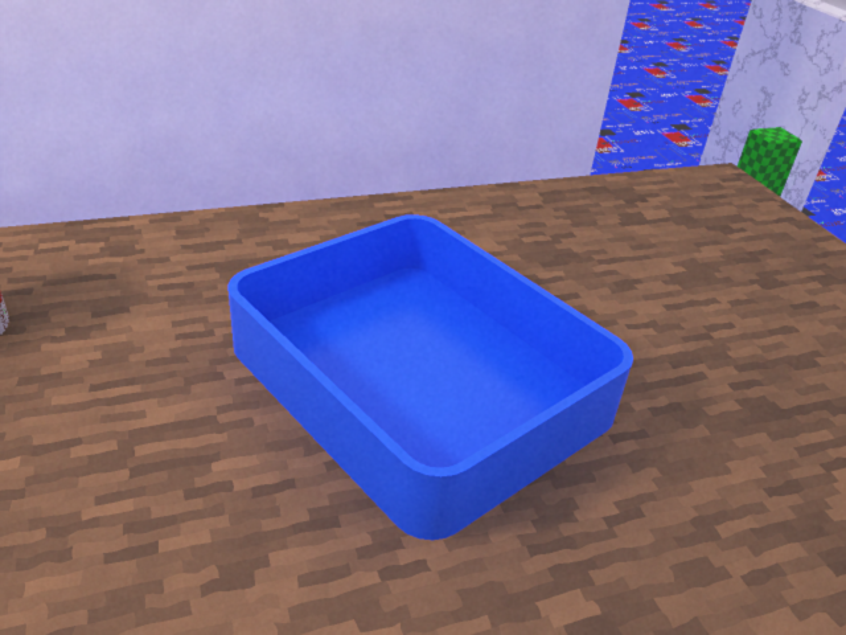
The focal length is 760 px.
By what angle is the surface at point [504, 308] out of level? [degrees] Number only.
90

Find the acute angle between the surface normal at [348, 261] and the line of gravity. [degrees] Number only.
90

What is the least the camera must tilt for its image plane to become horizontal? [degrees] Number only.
53

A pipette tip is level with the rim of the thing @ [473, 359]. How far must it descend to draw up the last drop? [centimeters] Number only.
5.2

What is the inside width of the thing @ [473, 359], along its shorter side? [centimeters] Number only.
19.0

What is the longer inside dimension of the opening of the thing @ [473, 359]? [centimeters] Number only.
23.9

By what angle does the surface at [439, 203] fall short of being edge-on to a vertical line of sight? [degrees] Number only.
90

